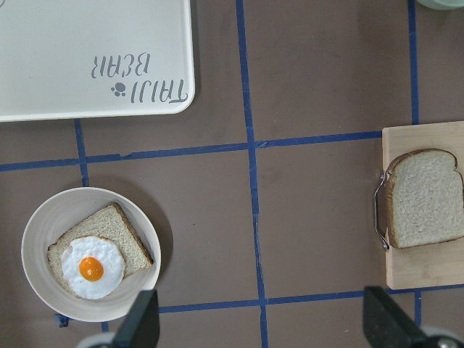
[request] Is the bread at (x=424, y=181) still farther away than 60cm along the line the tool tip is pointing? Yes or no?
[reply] no
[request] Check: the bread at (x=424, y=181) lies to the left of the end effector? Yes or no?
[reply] no
